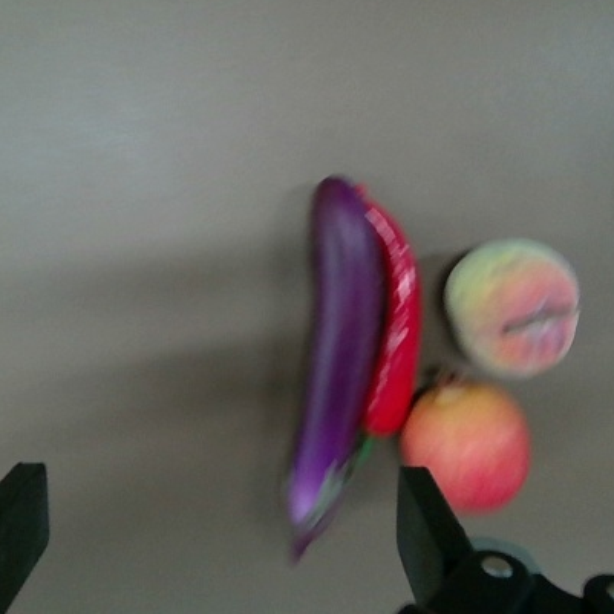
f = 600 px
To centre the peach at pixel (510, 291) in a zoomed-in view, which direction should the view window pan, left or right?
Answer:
Right
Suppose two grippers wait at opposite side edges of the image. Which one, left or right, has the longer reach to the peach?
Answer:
Left
